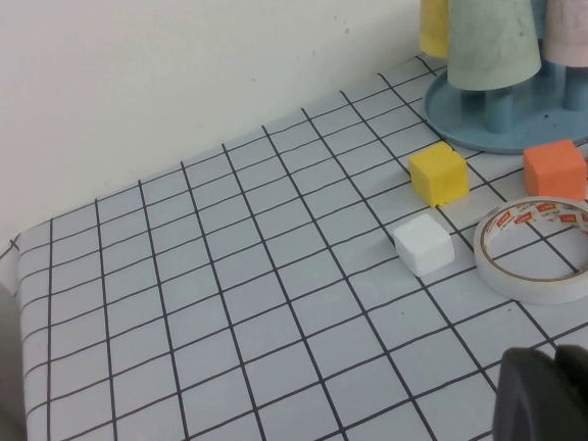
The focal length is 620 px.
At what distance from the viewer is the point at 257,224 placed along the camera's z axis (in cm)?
55.9

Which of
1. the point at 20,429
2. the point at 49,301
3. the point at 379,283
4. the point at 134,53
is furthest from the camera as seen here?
the point at 20,429

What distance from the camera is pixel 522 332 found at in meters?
0.402

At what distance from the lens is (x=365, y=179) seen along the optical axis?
565 mm

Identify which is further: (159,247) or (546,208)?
(159,247)

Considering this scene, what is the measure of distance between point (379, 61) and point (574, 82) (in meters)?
0.218

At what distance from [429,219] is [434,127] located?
0.153 m

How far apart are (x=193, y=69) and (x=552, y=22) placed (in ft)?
1.087

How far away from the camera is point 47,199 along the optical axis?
646 mm

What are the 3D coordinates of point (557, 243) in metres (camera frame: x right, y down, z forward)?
(0.192, 0.017, 0.449)

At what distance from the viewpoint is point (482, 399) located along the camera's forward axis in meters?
0.373

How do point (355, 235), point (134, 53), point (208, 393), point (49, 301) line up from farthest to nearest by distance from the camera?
point (134, 53) → point (49, 301) → point (355, 235) → point (208, 393)

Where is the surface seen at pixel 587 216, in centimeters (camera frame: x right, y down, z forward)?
(20.9, -0.2, 44.0)

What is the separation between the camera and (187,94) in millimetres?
636

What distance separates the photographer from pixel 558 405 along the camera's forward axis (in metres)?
0.088

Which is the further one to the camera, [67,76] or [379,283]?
[67,76]

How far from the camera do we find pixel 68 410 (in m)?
0.455

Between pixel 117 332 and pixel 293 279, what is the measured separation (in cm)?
14.7

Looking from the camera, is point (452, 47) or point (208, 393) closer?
point (208, 393)

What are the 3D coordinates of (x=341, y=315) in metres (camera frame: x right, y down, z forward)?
(0.035, 0.070, 0.452)

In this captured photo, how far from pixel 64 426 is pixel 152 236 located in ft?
0.643

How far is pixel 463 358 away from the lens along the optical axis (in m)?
0.398

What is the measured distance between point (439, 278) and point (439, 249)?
0.87 inches
